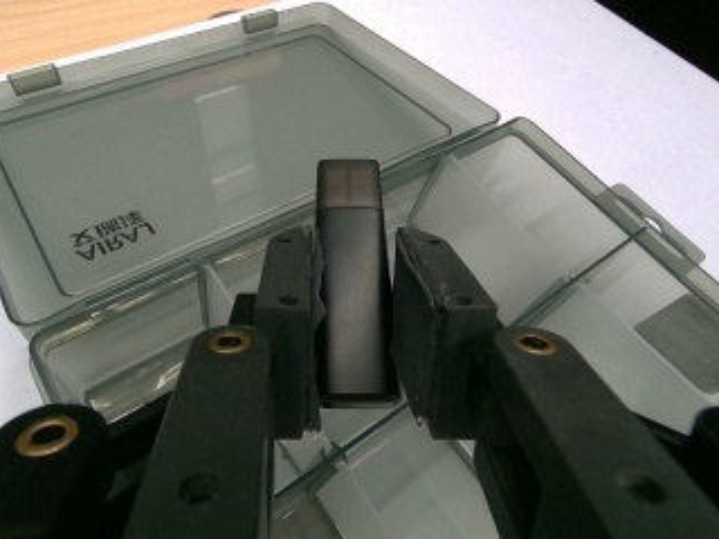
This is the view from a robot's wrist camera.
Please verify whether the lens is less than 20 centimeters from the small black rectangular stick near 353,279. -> yes
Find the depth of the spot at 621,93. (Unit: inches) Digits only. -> 12.3
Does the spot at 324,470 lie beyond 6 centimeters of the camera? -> yes
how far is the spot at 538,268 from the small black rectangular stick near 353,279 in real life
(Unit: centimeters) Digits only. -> 9.5
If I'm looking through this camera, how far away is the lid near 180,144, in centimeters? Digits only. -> 20.6
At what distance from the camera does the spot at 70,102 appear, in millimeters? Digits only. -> 205
